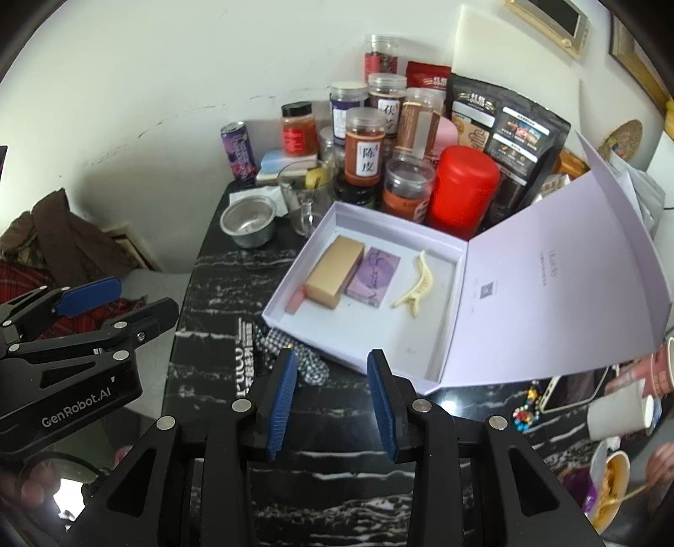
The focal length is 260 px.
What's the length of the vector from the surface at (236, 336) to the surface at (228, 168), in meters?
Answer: ~0.420 meters
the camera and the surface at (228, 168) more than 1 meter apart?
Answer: no
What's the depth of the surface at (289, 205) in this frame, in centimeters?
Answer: It's roughly 38.3 centimeters from the lens.
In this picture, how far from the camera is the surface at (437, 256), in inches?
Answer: It's 15.6 inches away.
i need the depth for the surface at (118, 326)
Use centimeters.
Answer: Roughly 9.1 centimeters.
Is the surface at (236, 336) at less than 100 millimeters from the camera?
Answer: no
